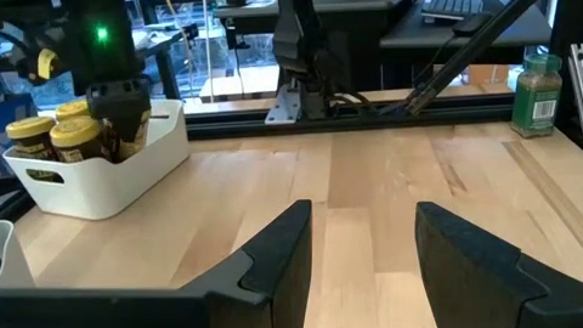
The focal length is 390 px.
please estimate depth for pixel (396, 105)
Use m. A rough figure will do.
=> 0.61 meters
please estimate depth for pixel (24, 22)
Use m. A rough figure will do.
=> 0.36 meters
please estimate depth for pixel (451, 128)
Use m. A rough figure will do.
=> 0.57 meters
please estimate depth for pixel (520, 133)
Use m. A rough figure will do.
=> 0.53 meters
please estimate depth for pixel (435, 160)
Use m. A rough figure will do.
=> 0.49 meters
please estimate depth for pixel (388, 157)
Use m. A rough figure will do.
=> 0.52 meters
